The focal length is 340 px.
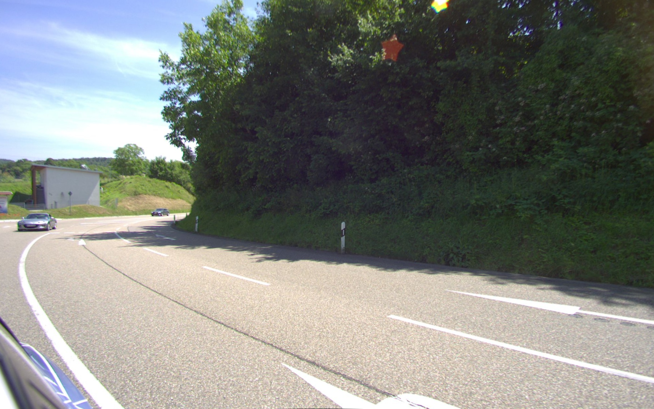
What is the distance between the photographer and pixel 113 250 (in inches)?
618

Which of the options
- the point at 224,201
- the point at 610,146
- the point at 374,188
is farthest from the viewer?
the point at 224,201

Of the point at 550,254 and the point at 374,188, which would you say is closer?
the point at 550,254

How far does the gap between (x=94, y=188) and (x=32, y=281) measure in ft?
183

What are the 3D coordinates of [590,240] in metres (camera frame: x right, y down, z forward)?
(6.28, 0.85, 7.94)

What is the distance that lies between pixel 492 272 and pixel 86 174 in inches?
2657

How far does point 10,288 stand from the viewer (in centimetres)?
732

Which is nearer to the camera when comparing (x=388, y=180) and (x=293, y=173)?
(x=388, y=180)

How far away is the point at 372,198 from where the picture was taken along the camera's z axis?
13.3m

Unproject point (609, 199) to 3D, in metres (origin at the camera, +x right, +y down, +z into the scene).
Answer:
(6.93, -0.10, 8.20)

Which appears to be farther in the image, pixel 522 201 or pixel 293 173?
pixel 293 173

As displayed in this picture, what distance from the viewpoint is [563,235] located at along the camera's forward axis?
8313 mm

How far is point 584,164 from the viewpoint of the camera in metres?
9.42

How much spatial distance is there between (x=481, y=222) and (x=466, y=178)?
2.72 metres

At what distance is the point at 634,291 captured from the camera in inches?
252

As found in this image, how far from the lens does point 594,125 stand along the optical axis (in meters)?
9.32

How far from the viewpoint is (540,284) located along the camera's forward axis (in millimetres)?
7760

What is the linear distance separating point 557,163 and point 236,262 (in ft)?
33.0

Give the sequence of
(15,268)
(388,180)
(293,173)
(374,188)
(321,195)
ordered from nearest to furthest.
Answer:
1. (15,268)
2. (388,180)
3. (374,188)
4. (321,195)
5. (293,173)

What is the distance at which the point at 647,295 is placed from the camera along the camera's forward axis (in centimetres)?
650

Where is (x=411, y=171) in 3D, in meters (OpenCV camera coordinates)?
(3.81, -1.32, 14.51)

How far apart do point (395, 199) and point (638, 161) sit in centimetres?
664

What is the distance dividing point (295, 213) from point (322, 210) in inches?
106
